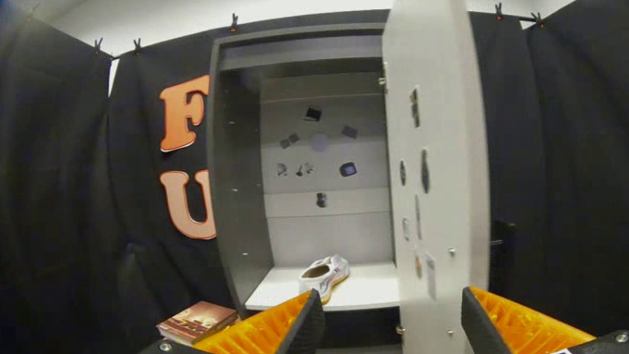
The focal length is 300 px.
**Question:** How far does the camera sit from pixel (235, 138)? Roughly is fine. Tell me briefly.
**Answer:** 0.70 m from the camera.

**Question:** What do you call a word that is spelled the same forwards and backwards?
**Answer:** It is called a palindrome.

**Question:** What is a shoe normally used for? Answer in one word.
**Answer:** Walking

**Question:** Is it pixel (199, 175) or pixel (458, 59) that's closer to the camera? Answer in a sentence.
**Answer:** It's pixel (458, 59).

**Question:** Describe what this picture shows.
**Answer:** An open cabinet with a white shoe on its shelf stands in front of black curtains, with orange letters on the left and orange gripper fingers at the bottom.

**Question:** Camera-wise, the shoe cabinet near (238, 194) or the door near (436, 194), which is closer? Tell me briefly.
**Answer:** Going with the door.

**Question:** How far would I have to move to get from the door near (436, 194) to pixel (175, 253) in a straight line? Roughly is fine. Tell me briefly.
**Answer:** Around 1.30 m.

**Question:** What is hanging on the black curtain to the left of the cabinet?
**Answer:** They are large orange letters, an F above a U.

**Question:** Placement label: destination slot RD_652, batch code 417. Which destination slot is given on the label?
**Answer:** RD_652

